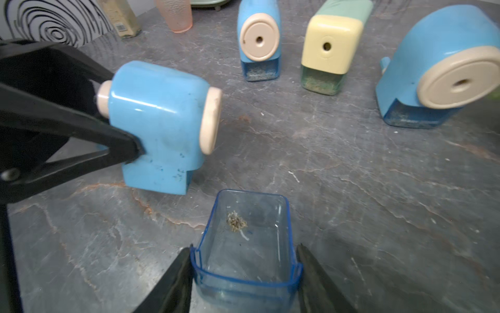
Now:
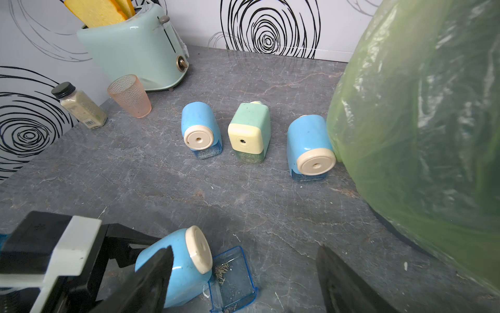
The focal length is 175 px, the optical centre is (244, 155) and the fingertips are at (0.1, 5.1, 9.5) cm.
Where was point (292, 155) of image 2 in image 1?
[409, 72]
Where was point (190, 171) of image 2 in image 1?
[234, 93]
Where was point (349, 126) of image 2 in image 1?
out of view
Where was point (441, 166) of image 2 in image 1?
out of view
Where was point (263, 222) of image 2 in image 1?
[335, 166]
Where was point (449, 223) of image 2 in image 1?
out of view
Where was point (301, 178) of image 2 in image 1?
[403, 117]
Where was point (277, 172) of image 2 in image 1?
[359, 110]
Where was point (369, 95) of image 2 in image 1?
out of view
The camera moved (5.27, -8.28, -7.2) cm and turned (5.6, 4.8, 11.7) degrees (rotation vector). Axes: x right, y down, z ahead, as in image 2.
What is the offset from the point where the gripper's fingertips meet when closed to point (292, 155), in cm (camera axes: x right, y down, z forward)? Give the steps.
Match in image 1: (409, 72)
Lens distortion: small
Corrected for the turn = (409, 72) rotated by (-5.6, -4.8, -11.7) degrees = (361, 70)
Disparity in y = 70 − 155 = -85 px
Pixels from centre = 70 − 155 = -85 px
Depth = (focal length × move down − pixels from centre × move ahead) / disparity = (175 × (-8.28) − (-85) × (-7.2)) / (-85) = (-1449 − 612) / (-85) = -2061 / (-85) = 24.2 cm
Right of the camera = (x − centre x) × depth / focal length = (292 − 244) × 24.2 / 175 = 6.6 cm
Down from the camera = (y − centre y) × depth / focal length = (155 − 155) × 24.2 / 175 = 0.0 cm
From the fingertips = (right, down, depth) − fingertips = (6.6, 0.0, 24.2) − (0.1, 5.1, 9.5) = (6.5, -5.1, 14.7) cm
Would the fingertips close on that exact spot? no
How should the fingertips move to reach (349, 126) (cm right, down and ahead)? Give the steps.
Match in image 1: out of view, so can't triangulate
Depth by eye ≈ 14.1 cm
Right of the camera = (x − centre x) × depth / focal length = (349 − 244) × 14.1 / 175 = 8.5 cm
Down from the camera = (y − centre y) × depth / focal length = (126 − 155) × 14.1 / 175 = -2.3 cm
From the fingertips = (right, down, depth) − fingertips = (8.5, -2.3, 14.1) − (0.1, 5.1, 9.5) = (8.4, -7.4, 4.6) cm
Would the fingertips close on that exact spot? no
